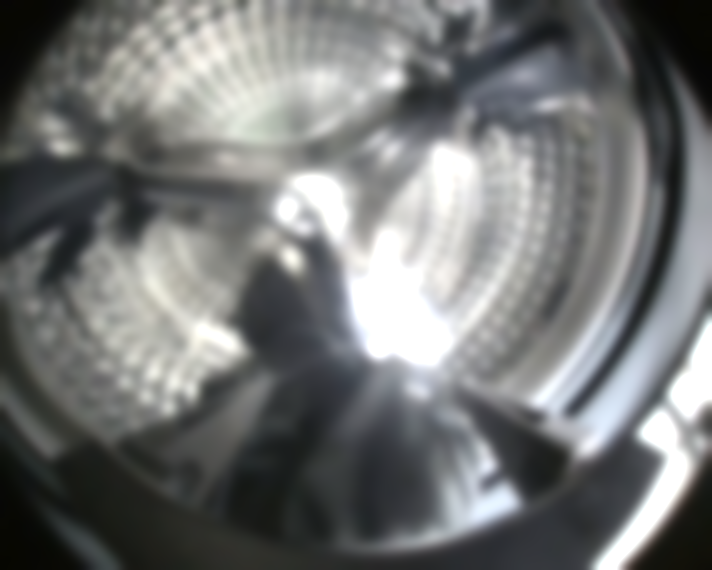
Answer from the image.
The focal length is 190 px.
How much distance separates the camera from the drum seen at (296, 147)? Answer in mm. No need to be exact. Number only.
158
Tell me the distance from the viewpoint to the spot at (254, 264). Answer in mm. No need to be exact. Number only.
210
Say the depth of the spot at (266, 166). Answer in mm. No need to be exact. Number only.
160
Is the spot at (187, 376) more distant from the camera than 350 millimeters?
no
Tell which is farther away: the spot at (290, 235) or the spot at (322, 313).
spot at (322, 313)
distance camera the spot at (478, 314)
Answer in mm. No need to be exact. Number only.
247
